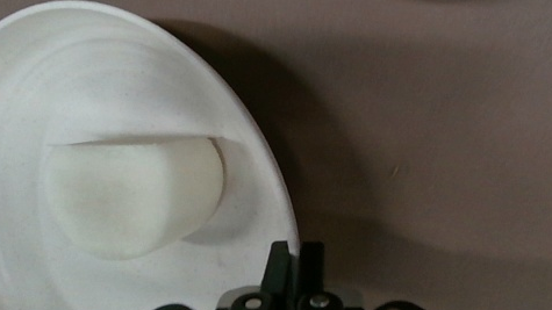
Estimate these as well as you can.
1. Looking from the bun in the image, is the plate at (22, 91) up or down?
Up.
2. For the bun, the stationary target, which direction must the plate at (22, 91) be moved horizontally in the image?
Right.
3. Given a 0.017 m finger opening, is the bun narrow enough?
No.
